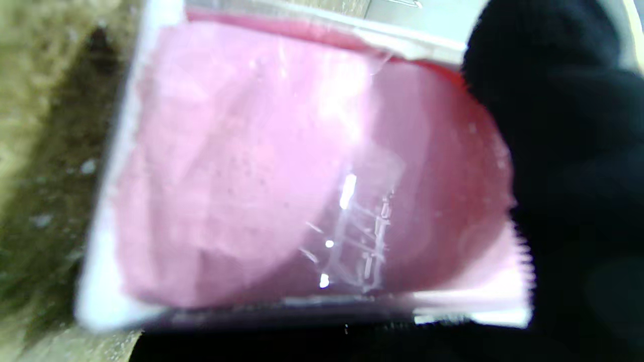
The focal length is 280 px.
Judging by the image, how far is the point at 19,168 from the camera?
0.172 feet

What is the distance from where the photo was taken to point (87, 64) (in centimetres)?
5.9

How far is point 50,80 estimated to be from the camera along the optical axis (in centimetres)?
5.3

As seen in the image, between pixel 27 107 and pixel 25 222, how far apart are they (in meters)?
0.02

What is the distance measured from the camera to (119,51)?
6.5cm

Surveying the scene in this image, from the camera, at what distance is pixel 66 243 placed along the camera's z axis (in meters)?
0.07

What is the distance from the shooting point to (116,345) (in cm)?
10.0

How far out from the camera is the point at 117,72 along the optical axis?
2.70 inches

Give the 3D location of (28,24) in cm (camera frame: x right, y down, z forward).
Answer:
(-4.9, -2.7, 4.6)

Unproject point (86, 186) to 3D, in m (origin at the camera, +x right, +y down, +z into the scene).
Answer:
(-0.058, 0.002, 0.070)

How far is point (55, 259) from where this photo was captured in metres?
0.07

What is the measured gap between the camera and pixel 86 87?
60mm

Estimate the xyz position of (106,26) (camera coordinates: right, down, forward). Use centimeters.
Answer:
(-4.6, -3.4, 6.0)

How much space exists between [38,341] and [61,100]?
0.06 meters

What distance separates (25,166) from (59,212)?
0.048 ft

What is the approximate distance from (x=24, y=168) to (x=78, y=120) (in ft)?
0.05
